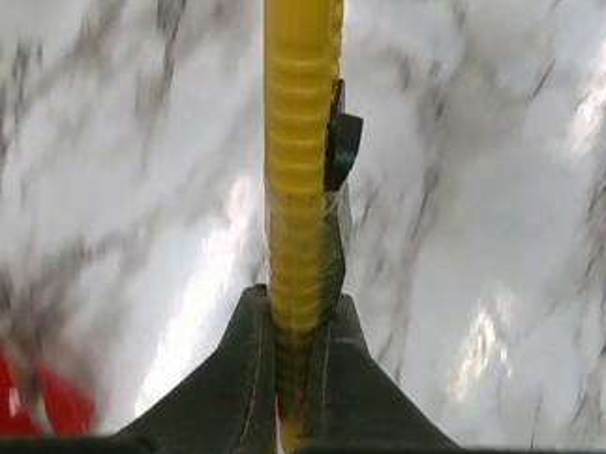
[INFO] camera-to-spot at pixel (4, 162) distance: 0.327 metres.
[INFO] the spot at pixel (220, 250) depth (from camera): 0.326 metres.
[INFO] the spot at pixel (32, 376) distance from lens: 0.293 metres.
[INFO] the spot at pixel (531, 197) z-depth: 0.321 metres.
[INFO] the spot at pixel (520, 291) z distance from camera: 0.324 metres.
